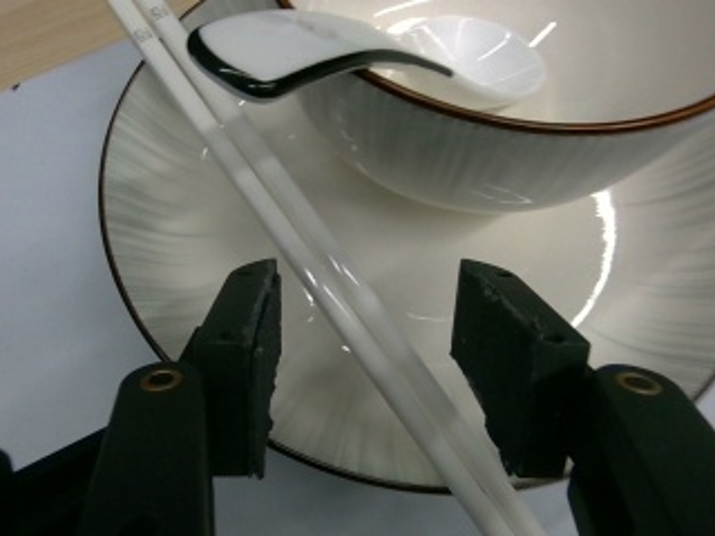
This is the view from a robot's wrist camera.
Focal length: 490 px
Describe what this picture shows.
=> A dark two-fingered gripper is positioned over a pale plate with a brown rim, which holds a matching bowl with a white spoon in it, while a pair of white chopsticks lies across the plate.
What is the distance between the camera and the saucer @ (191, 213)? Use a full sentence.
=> The saucer @ (191, 213) appears at a camera distance of 148 mm.
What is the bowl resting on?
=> The bowl is resting on a plate.
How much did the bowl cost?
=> The photo doesn't show what the bowl cost, so I can't tell.
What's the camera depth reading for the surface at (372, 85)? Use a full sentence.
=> The z-distance from the camera to the surface at (372, 85) is 89 mm.
